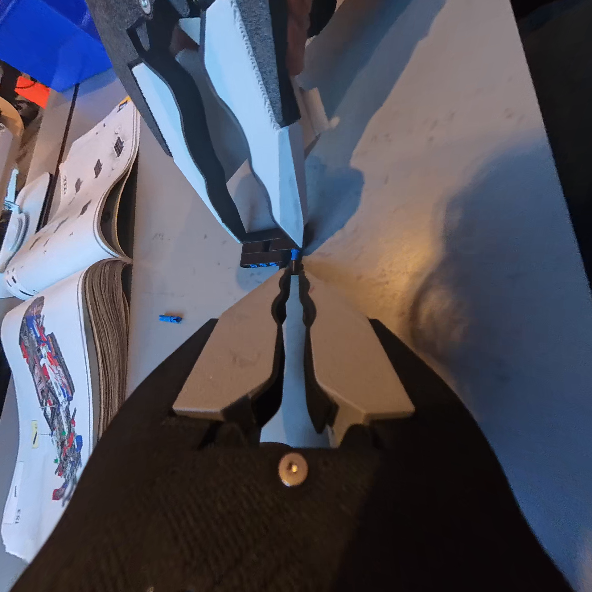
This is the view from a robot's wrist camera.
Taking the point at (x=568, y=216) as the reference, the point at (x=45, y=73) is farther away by 36 centimetres.
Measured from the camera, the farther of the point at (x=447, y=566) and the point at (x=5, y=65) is the point at (x=5, y=65).
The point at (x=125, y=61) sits 12 centimetres from the camera.
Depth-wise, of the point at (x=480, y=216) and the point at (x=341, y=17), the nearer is the point at (x=480, y=216).
